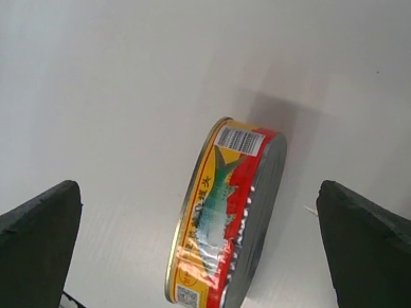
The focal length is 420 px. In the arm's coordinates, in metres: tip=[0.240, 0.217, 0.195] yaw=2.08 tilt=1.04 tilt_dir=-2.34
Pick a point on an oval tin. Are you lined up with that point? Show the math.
Oval tin: at (226, 205)
Going straight down, the gripper lands at: (305, 180)
Offset right in the picture ≈ -0.037 m
Offset up in the picture ≈ -0.016 m
Picture right, in the arm's axes = (cos(yaw), sin(yaw)) = (cos(2.08), sin(2.08)) = (-0.487, 0.873)
Picture up, in the arm's axes = (-sin(yaw), cos(yaw)) = (-0.873, -0.487)
Move = offset right · picture right + offset up · picture up = -0.037 · (-0.487, 0.873) + (-0.016) · (-0.873, -0.487) = (0.032, -0.025) m
Target = tip + move = (0.240, 0.217) + (0.032, -0.025) = (0.272, 0.192) m
Length of the move = √(0.032² + (-0.025)²) = 0.041 m
Lined up (within 0.02 m)? 0.041 ≥ 0.02, so no
